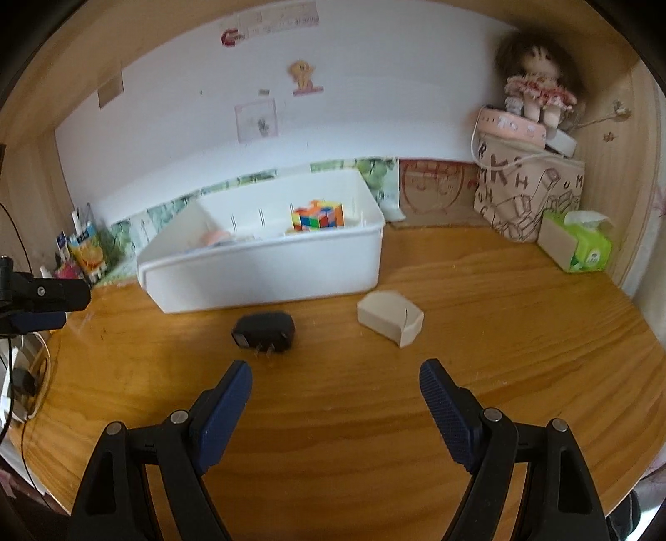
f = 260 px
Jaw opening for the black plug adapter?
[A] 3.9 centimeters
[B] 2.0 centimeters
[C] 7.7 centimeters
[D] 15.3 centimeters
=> A
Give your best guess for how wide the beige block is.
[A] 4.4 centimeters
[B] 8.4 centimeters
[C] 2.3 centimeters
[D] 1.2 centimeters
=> A
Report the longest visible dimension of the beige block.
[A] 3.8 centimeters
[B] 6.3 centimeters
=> B
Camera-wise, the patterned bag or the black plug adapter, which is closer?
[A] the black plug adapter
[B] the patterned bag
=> A
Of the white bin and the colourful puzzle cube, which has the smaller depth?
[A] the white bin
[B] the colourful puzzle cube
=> A
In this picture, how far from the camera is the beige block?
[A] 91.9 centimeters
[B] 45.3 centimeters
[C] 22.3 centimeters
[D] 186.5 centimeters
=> C
